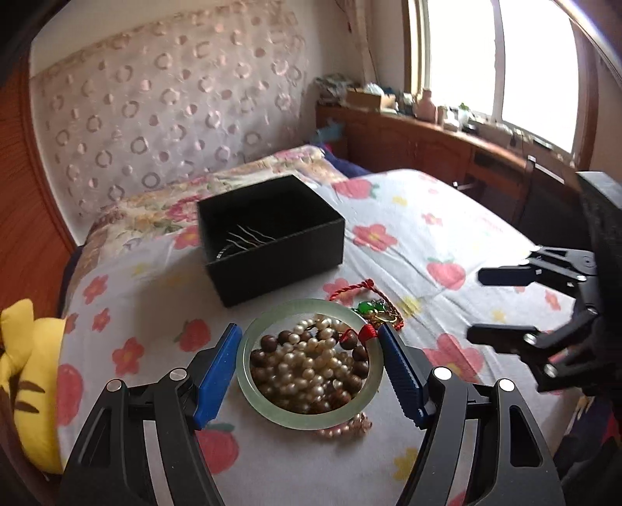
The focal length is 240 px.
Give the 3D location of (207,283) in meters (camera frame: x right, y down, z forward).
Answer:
(-0.111, 0.020, 0.239)

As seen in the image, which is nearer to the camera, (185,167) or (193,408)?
(193,408)

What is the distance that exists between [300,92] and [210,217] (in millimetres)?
2090

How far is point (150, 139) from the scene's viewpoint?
4.454ft

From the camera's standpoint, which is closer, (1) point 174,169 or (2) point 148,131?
(2) point 148,131

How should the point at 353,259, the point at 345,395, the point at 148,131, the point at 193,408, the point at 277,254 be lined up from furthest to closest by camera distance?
the point at 148,131
the point at 353,259
the point at 277,254
the point at 345,395
the point at 193,408

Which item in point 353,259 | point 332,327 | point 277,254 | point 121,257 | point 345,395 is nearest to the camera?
point 345,395

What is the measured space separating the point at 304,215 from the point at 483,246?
24.8 cm

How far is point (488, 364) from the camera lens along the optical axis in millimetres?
152

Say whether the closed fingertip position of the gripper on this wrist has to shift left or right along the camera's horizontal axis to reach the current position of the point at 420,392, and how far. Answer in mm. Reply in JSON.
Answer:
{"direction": "right", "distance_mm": 37}

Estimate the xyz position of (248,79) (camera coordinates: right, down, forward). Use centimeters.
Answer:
(-50.2, -150.1, 146.3)

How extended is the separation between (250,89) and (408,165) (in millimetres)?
1390

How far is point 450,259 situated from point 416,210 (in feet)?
0.366

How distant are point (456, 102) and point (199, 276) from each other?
6.682 ft

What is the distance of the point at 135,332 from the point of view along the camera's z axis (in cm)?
19.1

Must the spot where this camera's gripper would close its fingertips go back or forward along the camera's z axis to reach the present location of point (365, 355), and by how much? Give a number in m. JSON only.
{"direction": "forward", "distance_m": 0.033}

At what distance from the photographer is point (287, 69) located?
60.30 inches

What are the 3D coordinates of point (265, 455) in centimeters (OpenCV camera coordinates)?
(-3.0, 12.7, 12.0)

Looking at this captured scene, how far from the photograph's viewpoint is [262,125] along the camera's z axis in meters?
1.788

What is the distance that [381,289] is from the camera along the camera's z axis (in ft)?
0.737

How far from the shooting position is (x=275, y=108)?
1.732 m

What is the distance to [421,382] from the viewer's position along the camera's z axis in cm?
6.9

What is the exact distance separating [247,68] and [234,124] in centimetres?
51.4

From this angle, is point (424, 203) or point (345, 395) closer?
point (345, 395)

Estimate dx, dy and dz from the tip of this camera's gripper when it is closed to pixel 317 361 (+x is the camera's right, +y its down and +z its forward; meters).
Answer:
(0.005, 0.032, 0.026)

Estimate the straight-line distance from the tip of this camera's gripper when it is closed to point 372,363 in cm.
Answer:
4.2

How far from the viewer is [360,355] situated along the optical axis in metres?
0.165
